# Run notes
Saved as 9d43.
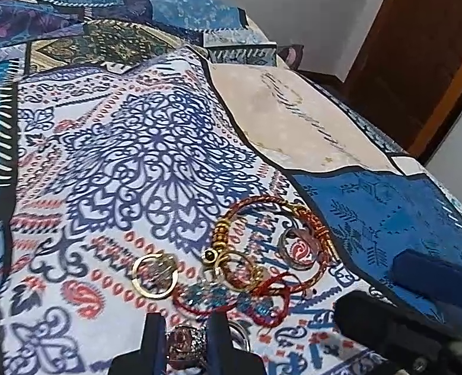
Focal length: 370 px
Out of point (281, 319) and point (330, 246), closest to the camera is point (281, 319).
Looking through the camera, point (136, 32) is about 46.5 centimetres away.
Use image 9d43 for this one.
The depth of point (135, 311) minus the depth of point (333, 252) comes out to -5.7 centimetres.
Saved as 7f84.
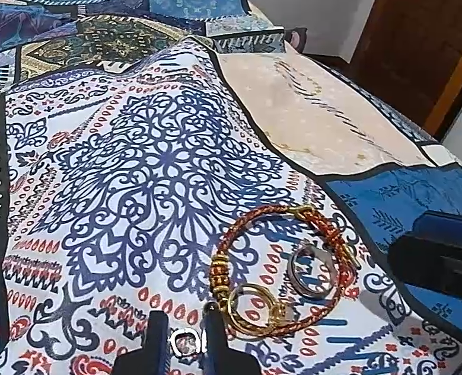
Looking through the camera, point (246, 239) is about 14.6 centimetres away.
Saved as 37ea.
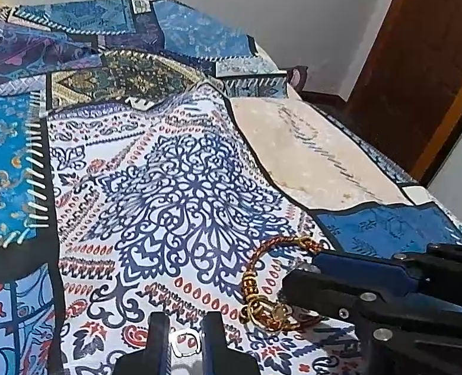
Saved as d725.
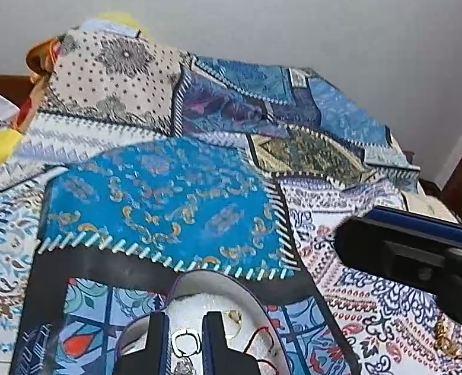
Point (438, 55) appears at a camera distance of 165.6 centimetres.
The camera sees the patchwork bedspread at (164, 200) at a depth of 32.6 centimetres.
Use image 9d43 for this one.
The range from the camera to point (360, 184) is 25.2 centimetres.
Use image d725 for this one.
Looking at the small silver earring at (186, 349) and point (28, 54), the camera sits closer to the small silver earring at (186, 349).
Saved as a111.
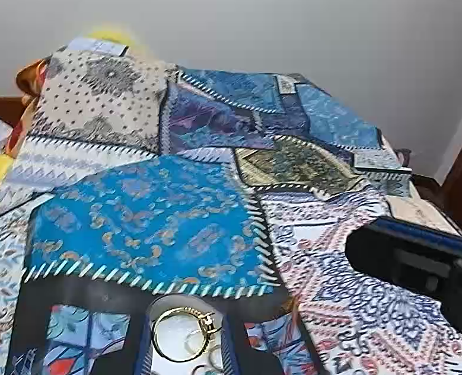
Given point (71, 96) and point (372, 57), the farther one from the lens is point (372, 57).
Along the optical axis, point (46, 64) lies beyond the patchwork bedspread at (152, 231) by 27.1 centimetres.
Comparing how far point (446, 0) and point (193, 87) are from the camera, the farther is point (446, 0).
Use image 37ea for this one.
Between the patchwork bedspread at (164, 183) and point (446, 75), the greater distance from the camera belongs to point (446, 75).
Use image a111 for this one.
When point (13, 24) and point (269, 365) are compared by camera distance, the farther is point (13, 24).
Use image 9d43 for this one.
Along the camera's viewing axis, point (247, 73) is 36.1 centimetres out.
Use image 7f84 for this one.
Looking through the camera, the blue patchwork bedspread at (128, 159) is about 16.0 centimetres away.
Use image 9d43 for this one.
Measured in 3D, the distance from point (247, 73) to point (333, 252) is 23.3 centimetres.
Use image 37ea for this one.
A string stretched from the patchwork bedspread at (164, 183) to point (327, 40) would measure 204.2 centimetres.
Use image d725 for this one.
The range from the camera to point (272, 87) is 86.0 centimetres.
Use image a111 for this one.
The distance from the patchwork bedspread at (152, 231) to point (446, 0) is 200.2 centimetres.
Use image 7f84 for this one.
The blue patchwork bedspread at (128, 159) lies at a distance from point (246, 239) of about 6.4 centimetres.
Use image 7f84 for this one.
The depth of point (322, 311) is 13.4 centimetres.
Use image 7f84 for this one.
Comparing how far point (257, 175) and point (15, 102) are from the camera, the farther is point (15, 102).
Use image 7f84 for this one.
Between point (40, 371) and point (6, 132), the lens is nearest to point (40, 371).
